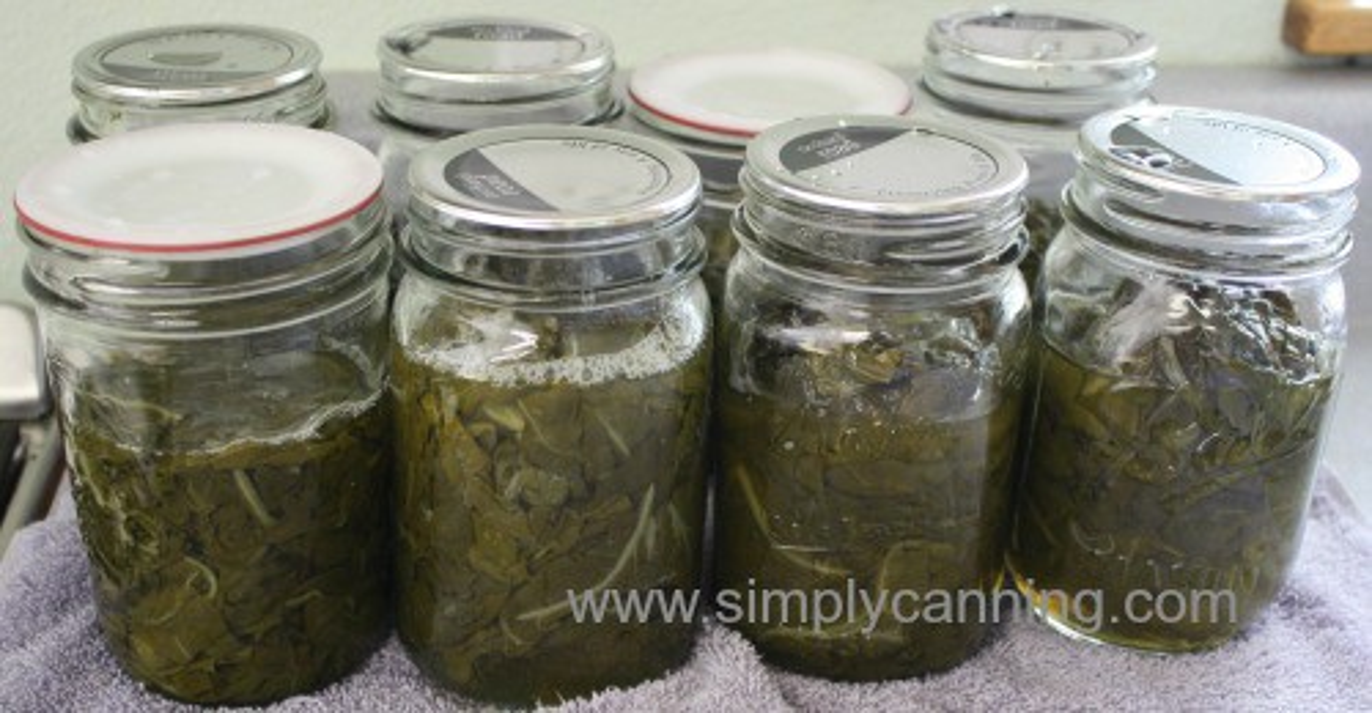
how long is the cooked greens in jar seen at (x=547, y=412)

139 mm

how long is the silver canning lid seen at (x=552, y=185)

69 mm

how long is the jar lid seen at (x=198, y=193)

87 mm

how long is the mason jar seen at (x=223, y=399)

139 mm

Measure the silver canning lid seen at (x=552, y=185) to the mason jar seen at (x=223, y=399), straight line.

94 mm

How distant is the cooked greens in jar seen at (x=547, y=412) from the jar lid seen at (x=198, y=193)?

99 mm

I need the width of the cooked greens in jar seen at (x=547, y=412).

76 mm

how wide would u say the mason jar seen at (x=223, y=399) is

77 mm

